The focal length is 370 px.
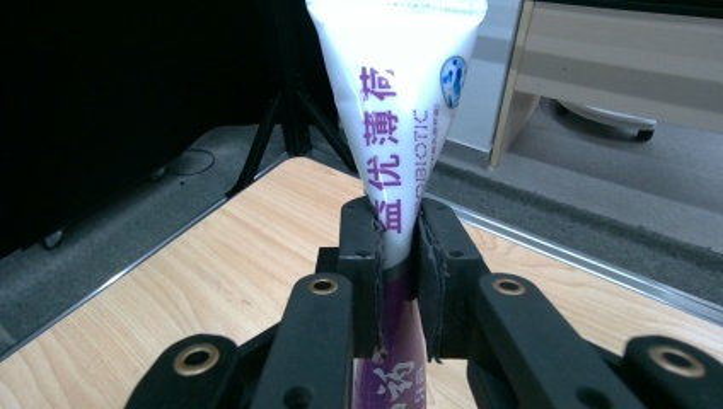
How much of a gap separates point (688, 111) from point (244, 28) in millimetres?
1502

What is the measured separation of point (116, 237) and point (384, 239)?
148.6cm

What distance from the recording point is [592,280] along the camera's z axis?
0.346 meters

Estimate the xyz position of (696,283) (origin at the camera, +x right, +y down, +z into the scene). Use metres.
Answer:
(0.927, 0.220, 1.017)

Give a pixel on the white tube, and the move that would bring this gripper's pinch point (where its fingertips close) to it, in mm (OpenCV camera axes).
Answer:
(396, 109), offset (-1, -27, -33)

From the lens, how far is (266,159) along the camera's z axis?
1.648 meters

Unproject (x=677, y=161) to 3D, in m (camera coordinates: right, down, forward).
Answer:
(1.212, -0.165, 1.406)

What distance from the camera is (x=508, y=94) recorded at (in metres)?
1.250

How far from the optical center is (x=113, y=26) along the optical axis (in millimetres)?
1107

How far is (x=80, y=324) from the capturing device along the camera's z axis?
0.337 meters

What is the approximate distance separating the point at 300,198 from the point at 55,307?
3.608 feet

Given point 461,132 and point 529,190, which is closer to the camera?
point 529,190

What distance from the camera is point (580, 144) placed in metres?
1.520

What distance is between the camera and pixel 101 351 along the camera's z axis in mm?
316

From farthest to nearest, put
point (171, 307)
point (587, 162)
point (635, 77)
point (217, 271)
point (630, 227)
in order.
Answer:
point (587, 162), point (630, 227), point (635, 77), point (217, 271), point (171, 307)

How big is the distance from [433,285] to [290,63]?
4.467 ft

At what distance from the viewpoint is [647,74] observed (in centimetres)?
100.8
